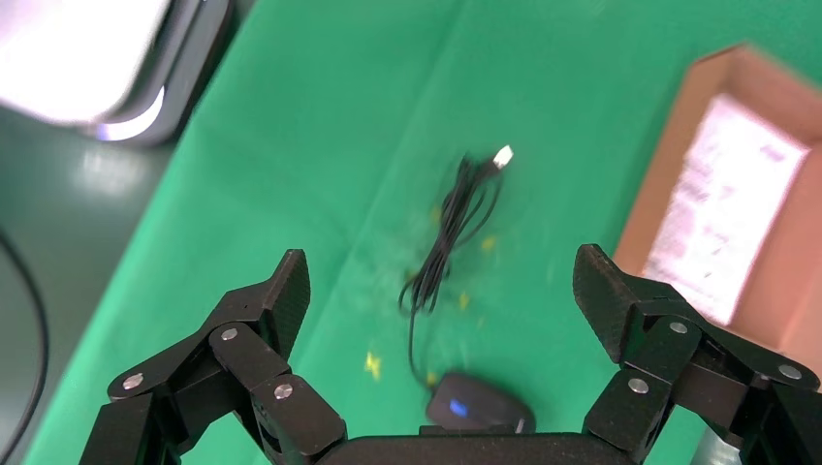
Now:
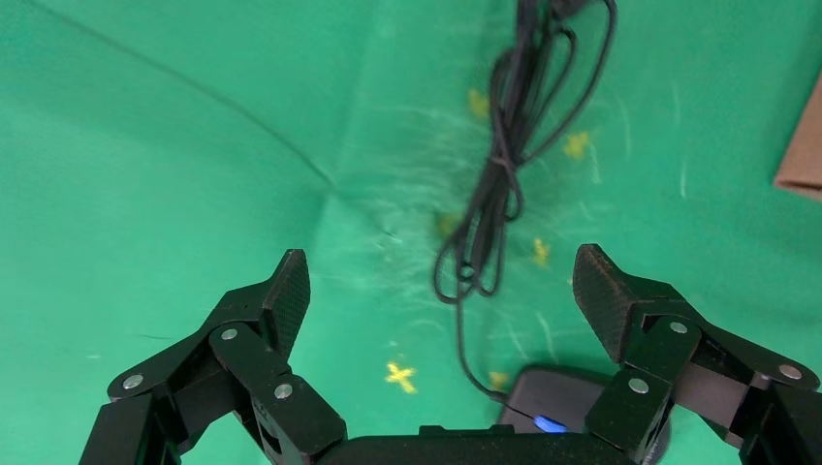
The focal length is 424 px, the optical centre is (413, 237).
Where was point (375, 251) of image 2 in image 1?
[369, 285]
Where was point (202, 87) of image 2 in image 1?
[299, 189]
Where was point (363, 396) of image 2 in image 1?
[348, 373]
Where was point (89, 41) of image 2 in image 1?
[254, 163]
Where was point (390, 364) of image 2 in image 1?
[368, 356]
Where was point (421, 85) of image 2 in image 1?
[406, 202]
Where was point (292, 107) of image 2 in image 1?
[340, 204]
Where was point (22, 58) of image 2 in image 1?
[224, 167]
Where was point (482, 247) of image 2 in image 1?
[427, 286]
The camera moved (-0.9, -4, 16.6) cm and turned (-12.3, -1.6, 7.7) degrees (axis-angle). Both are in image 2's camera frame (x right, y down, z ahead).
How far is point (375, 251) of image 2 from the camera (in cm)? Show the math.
Same point in image 1: (369, 285)
Lens distortion: small
Without the rotation = (369, 285) rotated by (12.3, 1.6, -7.7) degrees = (382, 199)
Shift in y = 199 - 251 = -52 px
Pixels from centre = 199 - 237 = -38 px
Depth = (focal length * move down - pixels from centre * move ahead) / shift = (424 * (-4) - (-38) * 16.6) / (-52) = (-1696 - (-630.8)) / (-52) = -1065.2 / (-52) = 20.5 cm
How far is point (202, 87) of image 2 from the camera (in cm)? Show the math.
Same point in image 1: (299, 189)
Lens distortion: small
Without the rotation = (299, 189) rotated by (12.3, 1.6, -7.7) degrees = (295, 110)
Shift in x = 295 - 202 = 93 px
Pixels from centre = 295 - 413 = -118 px
Depth = (focal length * move right - pixels from centre * move ahead) / shift = (424 * (-0.9) - (-118) * 16.6) / 93 = (-381.6 - (-1958.8)) / 93 = 1577.2 / 93 = 17.0 cm
